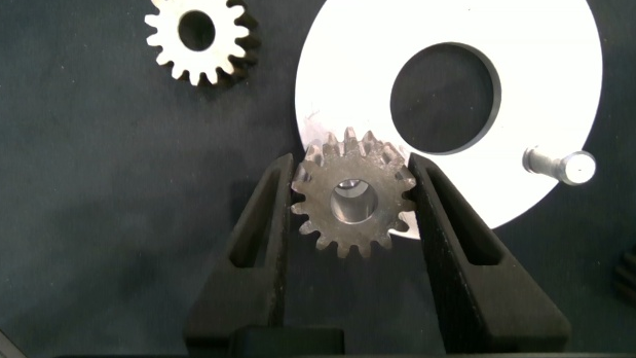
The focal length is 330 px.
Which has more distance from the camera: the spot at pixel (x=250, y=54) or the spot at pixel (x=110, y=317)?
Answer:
the spot at pixel (x=110, y=317)
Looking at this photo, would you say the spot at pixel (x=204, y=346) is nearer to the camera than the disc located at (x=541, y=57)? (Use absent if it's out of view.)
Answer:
yes
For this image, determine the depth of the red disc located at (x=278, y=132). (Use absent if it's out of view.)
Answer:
absent
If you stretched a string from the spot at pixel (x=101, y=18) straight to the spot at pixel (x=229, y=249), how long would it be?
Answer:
14.5 centimeters
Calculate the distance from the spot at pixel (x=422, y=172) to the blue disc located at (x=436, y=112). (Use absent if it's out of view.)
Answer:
absent
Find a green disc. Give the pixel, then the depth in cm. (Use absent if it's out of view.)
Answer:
absent
